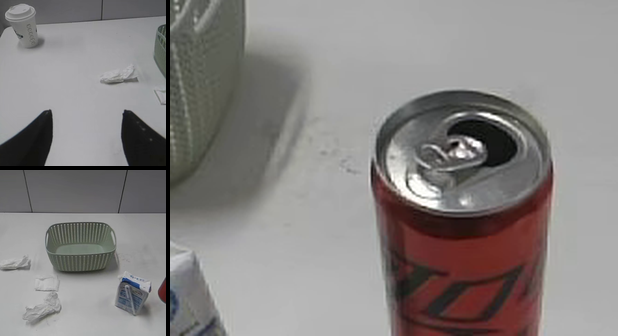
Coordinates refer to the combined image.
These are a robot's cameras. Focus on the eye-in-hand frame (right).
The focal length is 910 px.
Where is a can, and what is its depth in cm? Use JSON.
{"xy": [462, 273], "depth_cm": 25.8}
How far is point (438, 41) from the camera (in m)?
0.528
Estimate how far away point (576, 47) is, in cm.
52.8
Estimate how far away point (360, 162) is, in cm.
45.7
